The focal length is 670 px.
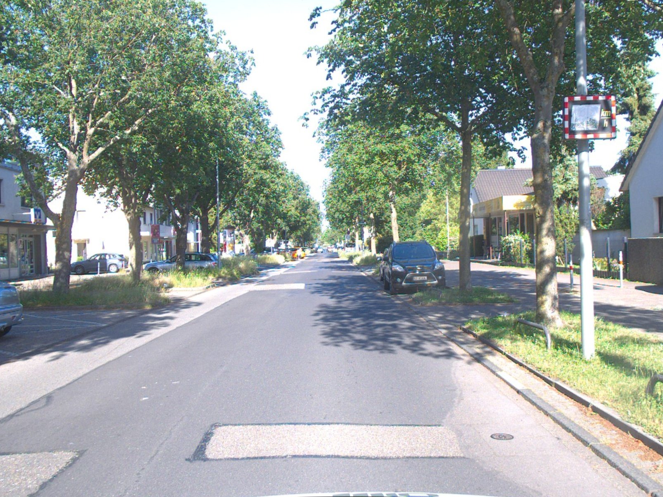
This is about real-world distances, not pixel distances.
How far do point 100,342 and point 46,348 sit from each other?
88 cm

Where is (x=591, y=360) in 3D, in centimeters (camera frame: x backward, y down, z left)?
(-775, 125, -304)

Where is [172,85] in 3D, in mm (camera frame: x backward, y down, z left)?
(-19525, -4524, 4615)

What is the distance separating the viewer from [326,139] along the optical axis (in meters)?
37.7

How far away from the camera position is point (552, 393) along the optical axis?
6.85 metres

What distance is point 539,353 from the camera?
27.8 ft

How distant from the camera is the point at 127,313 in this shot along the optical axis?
1784 cm

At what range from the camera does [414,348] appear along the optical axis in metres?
9.98

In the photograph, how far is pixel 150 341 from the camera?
11682 mm

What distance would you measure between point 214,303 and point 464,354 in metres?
11.0

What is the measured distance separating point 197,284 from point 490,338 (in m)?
19.1

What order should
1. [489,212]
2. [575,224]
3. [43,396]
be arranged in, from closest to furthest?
1. [43,396]
2. [575,224]
3. [489,212]

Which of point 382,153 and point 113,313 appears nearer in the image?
point 113,313

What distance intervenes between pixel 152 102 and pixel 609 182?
79.6ft

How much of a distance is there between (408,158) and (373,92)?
1777 centimetres

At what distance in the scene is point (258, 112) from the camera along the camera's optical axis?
42.4 metres

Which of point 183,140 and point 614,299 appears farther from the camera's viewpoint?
point 183,140

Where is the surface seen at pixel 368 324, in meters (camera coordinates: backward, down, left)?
(-13.51, 1.46, -0.74)

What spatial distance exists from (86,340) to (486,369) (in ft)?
24.9

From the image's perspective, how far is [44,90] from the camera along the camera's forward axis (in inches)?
862

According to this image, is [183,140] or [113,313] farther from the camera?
[183,140]

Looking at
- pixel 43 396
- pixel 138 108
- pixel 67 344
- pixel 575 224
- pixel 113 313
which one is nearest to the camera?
pixel 43 396

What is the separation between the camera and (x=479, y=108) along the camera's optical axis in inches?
731
